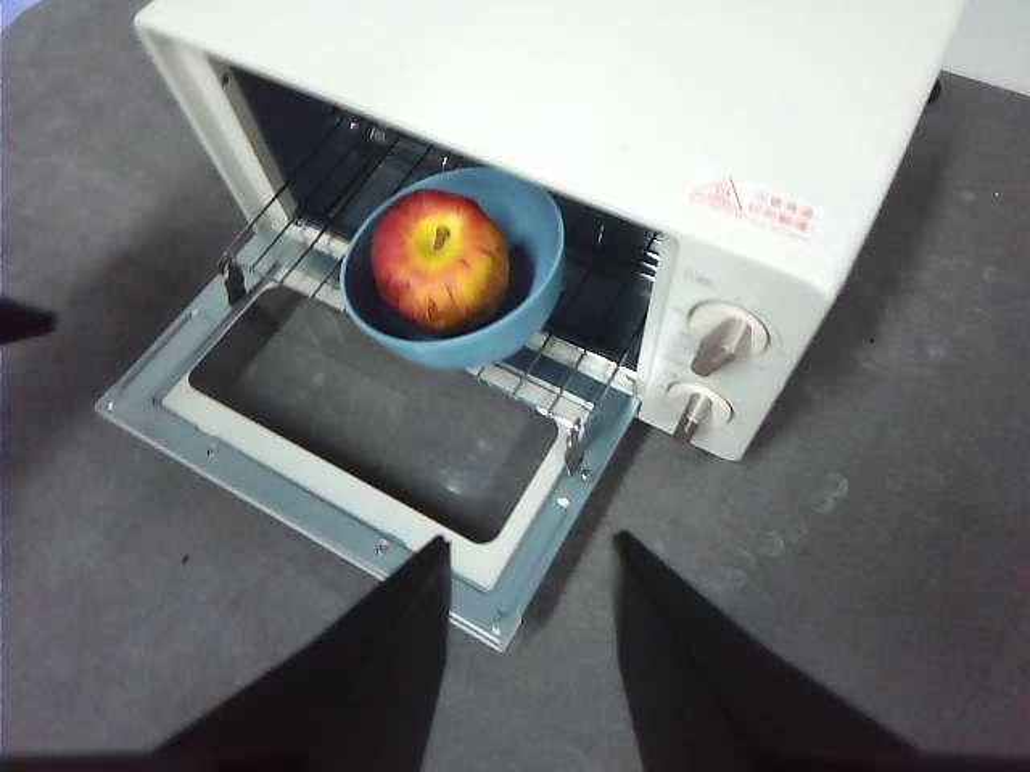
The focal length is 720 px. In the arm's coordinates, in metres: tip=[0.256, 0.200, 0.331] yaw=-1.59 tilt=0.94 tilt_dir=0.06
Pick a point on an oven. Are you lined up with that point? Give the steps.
Oven: at (644, 97)
Spot straight below the gripper: (579, 751)
Gap right in the picture ≈ 0.039 m
Gap up in the picture ≈ 0.235 m
Picture right, in the arm's axes = (cos(yaw), sin(yaw)) = (cos(-1.59), sin(-1.59)) = (-0.019, -1.000)
Picture up, in the arm's axes = (-sin(yaw), cos(yaw)) = (1.000, -0.019)
Move = gap right × picture right + gap up × picture up = 0.039 × (-0.019, -1.000) + 0.235 × (1.000, -0.019) = (0.234, -0.043) m
Target = tip + move = (0.256, 0.200) + (0.234, -0.043) = (0.490, 0.157) m
Distance to move = √(0.234² + (-0.043)²) = 0.238 m
Lined up (within 0.02 m)? 0.238 ≥ 0.02, so no
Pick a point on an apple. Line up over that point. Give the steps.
Apple: at (438, 262)
Spot straight below the gripper: (579, 751)
Gap right in the picture ≈ -0.060 m
Gap up in the picture ≈ 0.201 m
Picture right, in the arm's axes = (cos(yaw), sin(yaw)) = (cos(-1.59), sin(-1.59)) = (-0.019, -1.000)
Picture up, in the arm's axes = (-sin(yaw), cos(yaw)) = (1.000, -0.019)
Move = gap right × picture right + gap up × picture up = -0.060 × (-0.019, -1.000) + 0.201 × (1.000, -0.019) = (0.202, 0.056) m
Target = tip + move = (0.256, 0.200) + (0.202, 0.056) = (0.458, 0.256) m
Distance to move = √(0.202² + 0.056²) = 0.210 m
Lined up to begin with (within 0.02 m)? 0.210 ≥ 0.02, so no
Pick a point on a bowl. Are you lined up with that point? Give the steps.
Bowl: at (523, 307)
Spot straight below the gripper: (579, 751)
Gap right in the picture ≈ -0.018 m
Gap up in the picture ≈ 0.174 m
Picture right, in the arm's axes = (cos(yaw), sin(yaw)) = (cos(-1.59), sin(-1.59)) = (-0.019, -1.000)
Picture up, in the arm's axes = (-sin(yaw), cos(yaw)) = (1.000, -0.019)
Move = gap right × picture right + gap up × picture up = -0.018 × (-0.019, -1.000) + 0.174 × (1.000, -0.019) = (0.174, 0.015) m
Target = tip + move = (0.256, 0.200) + (0.174, 0.015) = (0.430, 0.215) m
Distance to move = √(0.174² + 0.015²) = 0.175 m
Lined up (within 0.02 m)? 0.175 ≥ 0.02, so no
